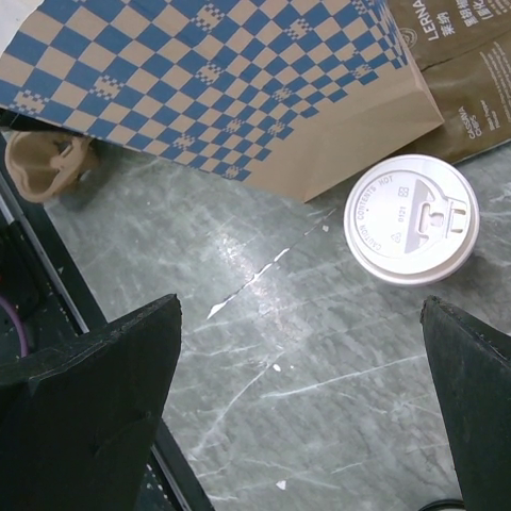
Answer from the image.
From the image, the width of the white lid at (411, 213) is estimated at eighty-eight millimetres.
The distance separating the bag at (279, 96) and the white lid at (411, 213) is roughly one hundred eleven millimetres.
